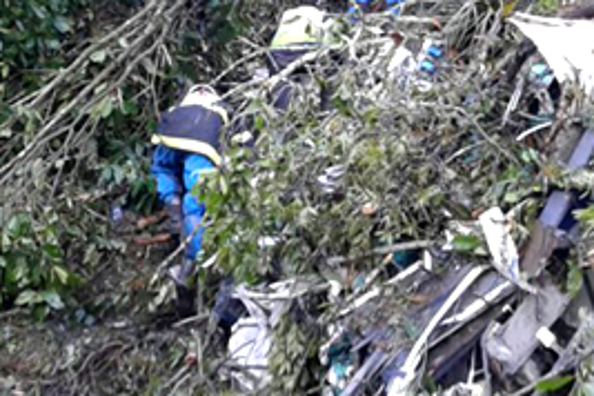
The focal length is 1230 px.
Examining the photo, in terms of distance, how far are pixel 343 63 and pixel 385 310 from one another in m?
1.56

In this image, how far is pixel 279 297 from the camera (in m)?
4.82

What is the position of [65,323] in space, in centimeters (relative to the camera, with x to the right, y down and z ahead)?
(-111, 60, 596)

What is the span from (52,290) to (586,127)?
264 cm

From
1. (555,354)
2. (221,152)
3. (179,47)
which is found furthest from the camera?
(179,47)

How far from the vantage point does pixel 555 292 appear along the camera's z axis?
4.25 m

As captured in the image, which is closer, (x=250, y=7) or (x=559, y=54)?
(x=559, y=54)

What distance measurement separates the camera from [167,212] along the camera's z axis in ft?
20.1

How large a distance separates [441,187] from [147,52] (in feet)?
7.54

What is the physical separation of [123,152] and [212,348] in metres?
1.44

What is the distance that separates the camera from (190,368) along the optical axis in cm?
531

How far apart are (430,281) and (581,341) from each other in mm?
773

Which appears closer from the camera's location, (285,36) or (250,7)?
(285,36)

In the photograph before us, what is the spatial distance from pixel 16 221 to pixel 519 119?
236 cm

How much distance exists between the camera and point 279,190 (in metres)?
4.91

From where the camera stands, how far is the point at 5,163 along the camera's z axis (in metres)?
6.26

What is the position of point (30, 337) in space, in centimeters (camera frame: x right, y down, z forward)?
(-126, 65, 585)

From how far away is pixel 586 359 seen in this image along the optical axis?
365 centimetres

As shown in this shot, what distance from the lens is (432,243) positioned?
455 centimetres

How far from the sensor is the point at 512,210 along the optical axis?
4.49 m

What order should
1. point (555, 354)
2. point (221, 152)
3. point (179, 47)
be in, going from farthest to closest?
point (179, 47) > point (221, 152) > point (555, 354)

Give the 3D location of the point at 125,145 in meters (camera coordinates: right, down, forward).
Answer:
(-0.89, -0.27, 6.42)

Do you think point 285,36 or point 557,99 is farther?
point 285,36
